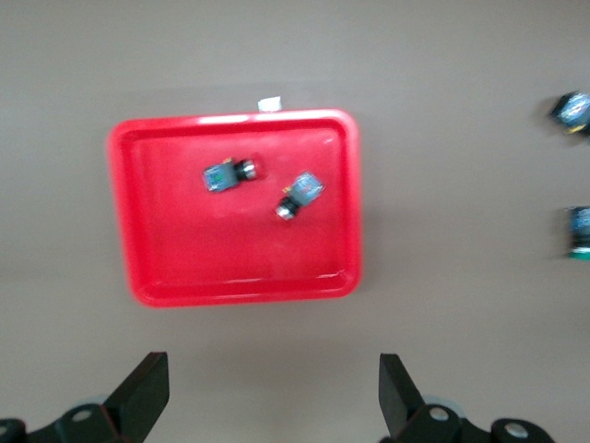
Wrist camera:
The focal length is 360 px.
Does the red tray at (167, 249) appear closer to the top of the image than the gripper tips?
yes
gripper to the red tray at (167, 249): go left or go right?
left
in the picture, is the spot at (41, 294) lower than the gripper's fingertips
no
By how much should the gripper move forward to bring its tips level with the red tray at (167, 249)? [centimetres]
36.3
